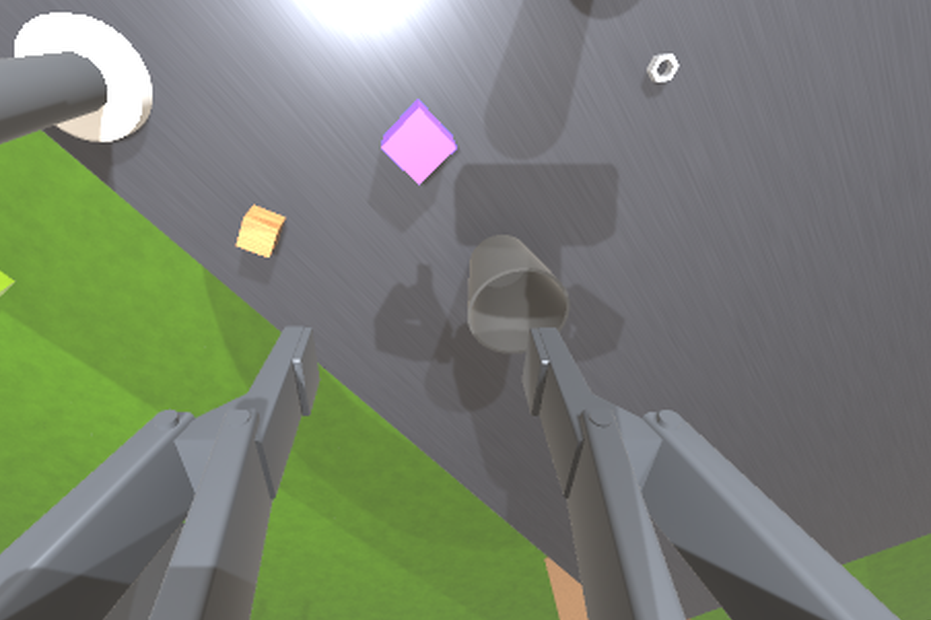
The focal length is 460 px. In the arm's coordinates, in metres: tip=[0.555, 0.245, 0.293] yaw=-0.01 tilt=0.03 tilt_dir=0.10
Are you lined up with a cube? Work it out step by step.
Cube: pixel (419, 143)
Spot straight below the gripper: (412, 141)
Gap right in the image ≈ 0.005 m
Gap up in the image ≈ -0.002 m
Image right, in the arm's axes = (cos(yaw), sin(yaw)) = (cos(-0.01), sin(-0.01)) = (1.000, -0.010)
Image up, in the arm's axes = (-sin(yaw), cos(yaw)) = (0.010, 1.000)
Move = gap right × image right + gap up × image up = 0.005 × (1.000, -0.010) + (-0.002) × (0.010, 1.000) = (0.005, -0.002) m
New position = tip + move = (0.555, 0.245) + (0.005, -0.002) = (0.560, 0.243) m
Distance to move = √(0.005² + (-0.002)²) = 0.005 m
Lined up (within 0.02 m)? 0.005 < 0.02, so yes
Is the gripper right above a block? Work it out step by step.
Block: pixel (260, 231)
Spot straight below the gripper: (412, 141)
Gap right in the image ≈ -0.136 m
Gap up in the image ≈ -0.083 m
Image right, in the arm's axes = (cos(yaw), sin(yaw)) = (cos(-0.01), sin(-0.01)) = (1.000, -0.010)
Image up, in the arm's axes = (-sin(yaw), cos(yaw)) = (0.010, 1.000)
Move = gap right × image right + gap up × image up = -0.136 × (1.000, -0.010) + (-0.083) × (0.010, 1.000) = (-0.137, -0.082) m
New position = tip + move = (0.555, 0.245) + (-0.137, -0.082) = (0.418, 0.163) m
Distance to move = √((-0.137)² + (-0.082)²) = 0.160 m
Lined up (within 0.02 m)? 0.160 ≥ 0.02, so no
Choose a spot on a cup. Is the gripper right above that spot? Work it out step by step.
Cup: pixel (511, 295)
Spot straight below the gripper: (412, 141)
Gap right in the image ≈ 0.102 m
Gap up in the image ≈ -0.158 m
Image right, in the arm's axes = (cos(yaw), sin(yaw)) = (cos(-0.01), sin(-0.01)) = (1.000, -0.010)
Image up, in the arm's axes = (-sin(yaw), cos(yaw)) = (0.010, 1.000)
Move = gap right × image right + gap up × image up = 0.102 × (1.000, -0.010) + (-0.158) × (0.010, 1.000) = (0.100, -0.159) m
New position = tip + move = (0.555, 0.245) + (0.100, -0.159) = (0.655, 0.086) m
Distance to move = √(0.100² + (-0.159)²) = 0.188 m
Lined up (within 0.02 m)? 0.188 ≥ 0.02, so no
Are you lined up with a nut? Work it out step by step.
Nut: pixel (668, 73)
Spot straight below the gripper: (412, 141)
Gap right in the image ≈ 0.213 m
Gap up in the image ≈ 0.049 m
Image right, in the arm's axes = (cos(yaw), sin(yaw)) = (cos(-0.01), sin(-0.01)) = (1.000, -0.010)
Image up, in the arm's axes = (-sin(yaw), cos(yaw)) = (0.010, 1.000)
Move = gap right × image right + gap up × image up = 0.213 × (1.000, -0.010) + 0.049 × (0.010, 1.000) = (0.213, 0.047) m
New position = tip + move = (0.555, 0.245) + (0.213, 0.047) = (0.768, 0.292) m
Distance to move = √(0.213² + 0.047²) = 0.218 m
Lined up (within 0.02 m)? 0.218 ≥ 0.02, so no
